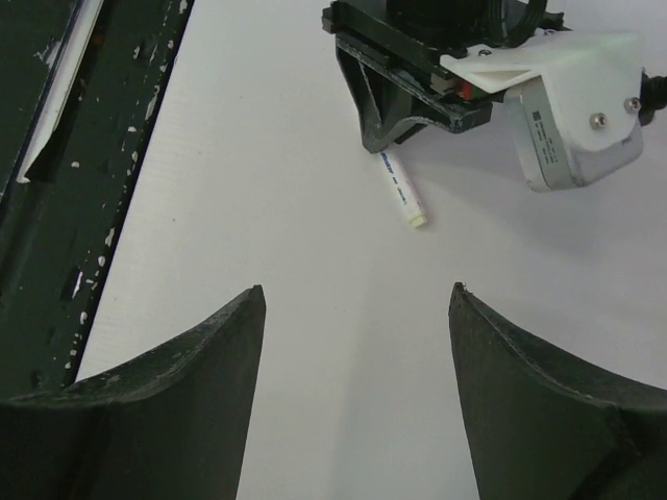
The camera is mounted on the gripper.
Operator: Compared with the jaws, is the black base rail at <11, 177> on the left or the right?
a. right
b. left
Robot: b
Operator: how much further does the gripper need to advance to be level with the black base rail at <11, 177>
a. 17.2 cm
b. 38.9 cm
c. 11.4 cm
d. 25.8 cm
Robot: c
